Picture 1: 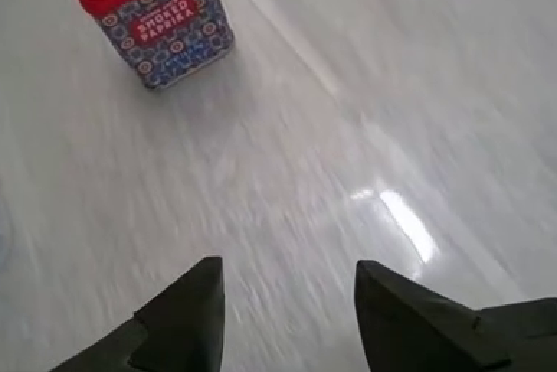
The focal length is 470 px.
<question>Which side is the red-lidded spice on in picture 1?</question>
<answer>Left</answer>
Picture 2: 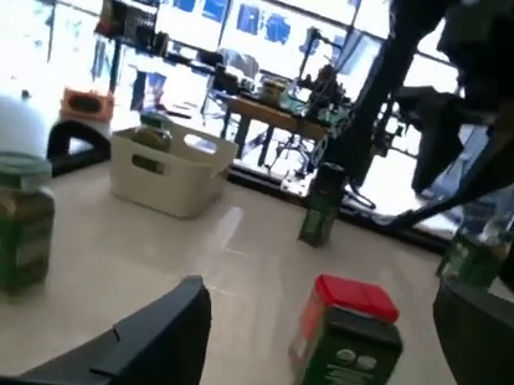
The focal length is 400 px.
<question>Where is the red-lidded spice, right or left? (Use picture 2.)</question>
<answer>Right</answer>
